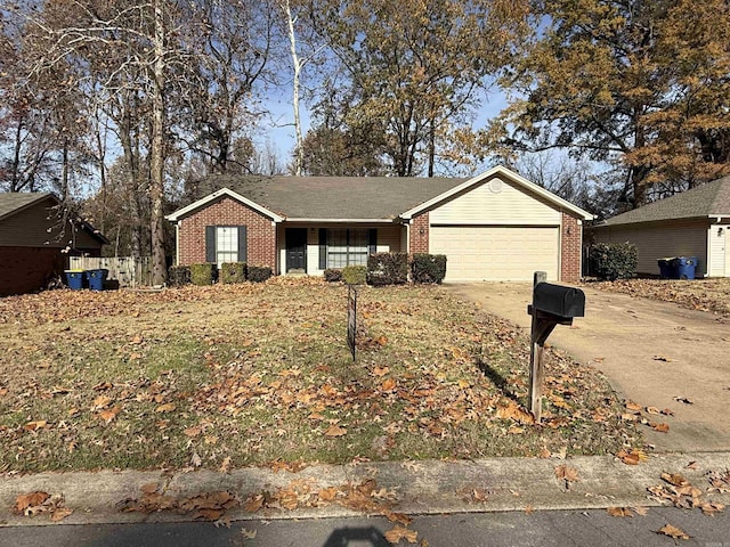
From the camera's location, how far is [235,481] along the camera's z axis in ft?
11.1

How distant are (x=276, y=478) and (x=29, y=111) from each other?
23429 millimetres

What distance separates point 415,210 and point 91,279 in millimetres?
11545

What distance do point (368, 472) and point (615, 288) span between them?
13219 mm

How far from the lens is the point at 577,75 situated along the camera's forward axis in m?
26.2

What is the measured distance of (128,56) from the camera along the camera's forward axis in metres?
16.2

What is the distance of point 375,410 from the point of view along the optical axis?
4406 millimetres

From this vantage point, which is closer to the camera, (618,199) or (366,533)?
(366,533)

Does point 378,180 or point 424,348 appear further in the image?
point 378,180

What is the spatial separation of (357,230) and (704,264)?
12.8m

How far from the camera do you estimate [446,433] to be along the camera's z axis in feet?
13.2

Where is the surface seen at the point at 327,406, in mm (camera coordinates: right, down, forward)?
(-358, 1283, 4504)

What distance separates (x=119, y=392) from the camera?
486 cm

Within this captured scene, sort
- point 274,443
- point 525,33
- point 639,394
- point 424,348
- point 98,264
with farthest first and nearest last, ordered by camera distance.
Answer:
point 525,33
point 98,264
point 424,348
point 639,394
point 274,443

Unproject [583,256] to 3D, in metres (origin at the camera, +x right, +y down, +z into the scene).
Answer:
(9.48, -0.72, 20.23)

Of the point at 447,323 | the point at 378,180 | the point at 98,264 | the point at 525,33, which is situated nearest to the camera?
the point at 447,323

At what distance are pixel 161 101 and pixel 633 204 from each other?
27.8m

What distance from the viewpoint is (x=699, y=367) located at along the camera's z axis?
5984mm

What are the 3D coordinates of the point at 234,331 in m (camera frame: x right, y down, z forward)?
(-2.08, 0.92, 7.43)

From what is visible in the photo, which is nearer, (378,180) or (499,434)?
(499,434)

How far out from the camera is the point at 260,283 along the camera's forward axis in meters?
16.0

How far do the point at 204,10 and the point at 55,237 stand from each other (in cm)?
1039

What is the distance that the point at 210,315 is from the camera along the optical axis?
9227 mm
